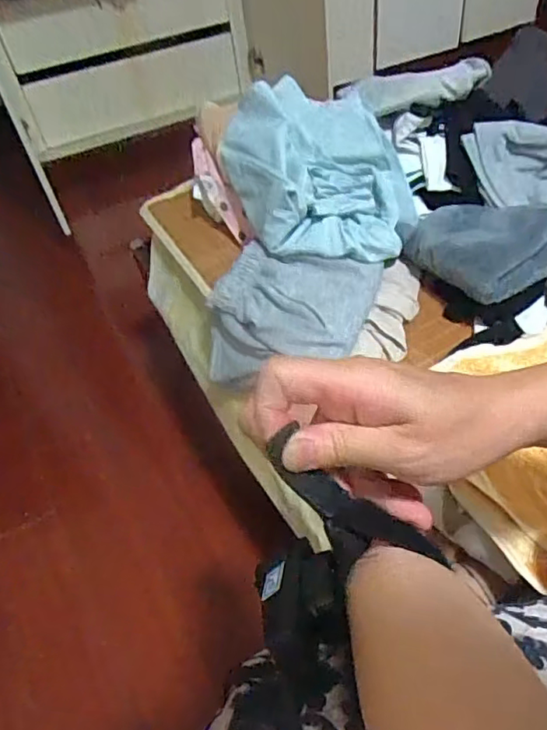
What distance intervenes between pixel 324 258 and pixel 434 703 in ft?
2.11

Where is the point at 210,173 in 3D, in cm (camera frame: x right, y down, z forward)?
(-8.2, -26.6, 92.5)

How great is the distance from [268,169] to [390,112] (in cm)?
20.7

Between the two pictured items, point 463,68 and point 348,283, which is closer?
point 348,283

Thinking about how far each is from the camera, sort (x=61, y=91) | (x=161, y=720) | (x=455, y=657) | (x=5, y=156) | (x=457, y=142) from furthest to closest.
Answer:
(x=5, y=156), (x=61, y=91), (x=161, y=720), (x=457, y=142), (x=455, y=657)

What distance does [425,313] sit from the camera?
29.84 inches

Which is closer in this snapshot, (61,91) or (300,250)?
(300,250)

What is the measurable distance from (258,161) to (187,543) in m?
0.70

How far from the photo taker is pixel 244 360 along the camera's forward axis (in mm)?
760

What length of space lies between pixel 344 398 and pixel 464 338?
1.605 feet

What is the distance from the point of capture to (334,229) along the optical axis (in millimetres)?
787

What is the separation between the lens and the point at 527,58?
3.008ft

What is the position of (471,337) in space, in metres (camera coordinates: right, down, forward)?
(0.244, -0.029, 0.693)

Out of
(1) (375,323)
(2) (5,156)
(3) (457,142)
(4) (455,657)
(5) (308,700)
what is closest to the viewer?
(4) (455,657)

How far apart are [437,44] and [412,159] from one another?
173.7 centimetres

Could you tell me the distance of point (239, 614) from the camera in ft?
3.40

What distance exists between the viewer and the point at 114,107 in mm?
2023

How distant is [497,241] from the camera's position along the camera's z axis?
0.71 meters

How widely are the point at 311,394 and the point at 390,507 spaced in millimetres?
73

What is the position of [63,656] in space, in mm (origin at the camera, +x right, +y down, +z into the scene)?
(-358, 507, 968)

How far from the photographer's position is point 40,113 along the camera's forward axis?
196.1 centimetres

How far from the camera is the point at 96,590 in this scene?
1.04m
